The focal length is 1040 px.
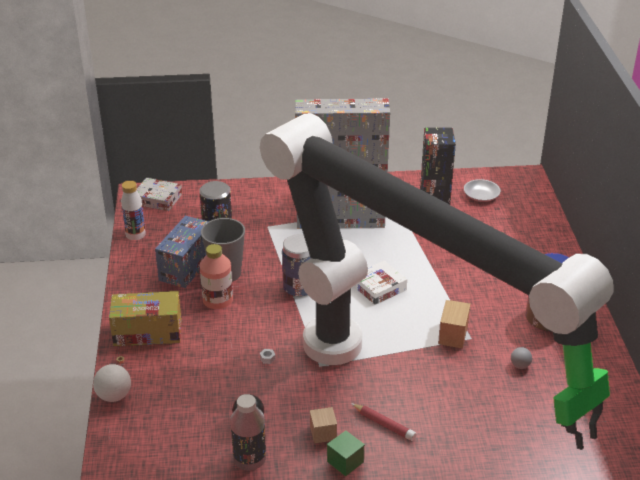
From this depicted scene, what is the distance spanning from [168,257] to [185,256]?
0.115ft

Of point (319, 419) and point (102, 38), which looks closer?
point (319, 419)

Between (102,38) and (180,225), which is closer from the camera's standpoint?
(180,225)

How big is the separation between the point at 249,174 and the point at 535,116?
4.150 ft

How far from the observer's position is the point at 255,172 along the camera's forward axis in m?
4.07

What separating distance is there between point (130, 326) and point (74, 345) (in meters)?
1.38

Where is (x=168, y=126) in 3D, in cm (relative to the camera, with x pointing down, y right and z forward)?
(-39.2, -52.4, 360.9)

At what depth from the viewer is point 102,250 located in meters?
3.62

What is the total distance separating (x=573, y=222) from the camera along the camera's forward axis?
2.29m

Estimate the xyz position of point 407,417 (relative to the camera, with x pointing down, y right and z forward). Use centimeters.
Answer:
(31.5, 15.6, 185.6)

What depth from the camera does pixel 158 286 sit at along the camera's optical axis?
2150 mm

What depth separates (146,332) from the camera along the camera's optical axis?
1.99 m

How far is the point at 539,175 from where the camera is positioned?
2.48 m

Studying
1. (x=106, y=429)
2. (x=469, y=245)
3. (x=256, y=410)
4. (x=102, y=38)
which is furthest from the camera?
(x=102, y=38)

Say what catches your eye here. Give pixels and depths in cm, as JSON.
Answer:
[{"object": "box", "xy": [438, 162], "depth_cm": 225.2}, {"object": "bowl", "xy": [481, 190], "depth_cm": 242.2}]

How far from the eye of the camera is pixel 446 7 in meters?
4.95

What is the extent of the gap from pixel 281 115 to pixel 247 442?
2.84 m

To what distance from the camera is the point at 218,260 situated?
80.31 inches
